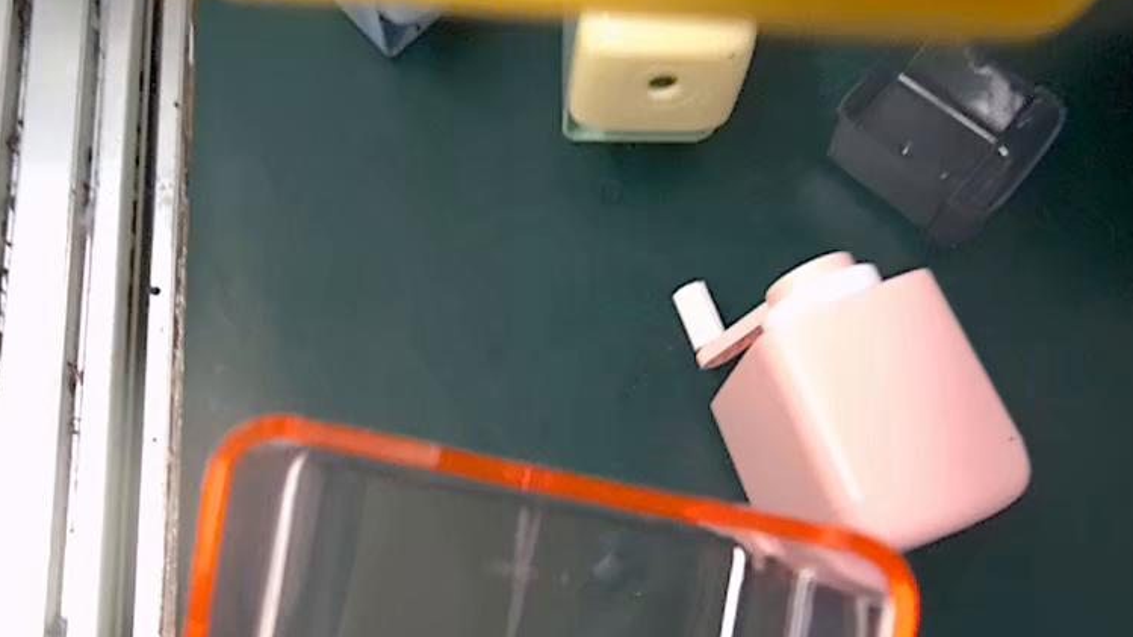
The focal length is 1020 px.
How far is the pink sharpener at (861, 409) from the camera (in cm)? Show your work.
True size ≈ 7.9 cm
Edge pixels: (805, 264), (915, 547)
Size in pixels = √((915 - 805)² + (547 - 264)²) = 304 px
Distance from the camera = focal length · true size / size in pixels = 1020 · 7.9 / 304 = 26.5 cm
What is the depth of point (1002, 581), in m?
0.335
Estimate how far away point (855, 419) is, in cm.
27.5
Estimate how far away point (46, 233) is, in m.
0.370
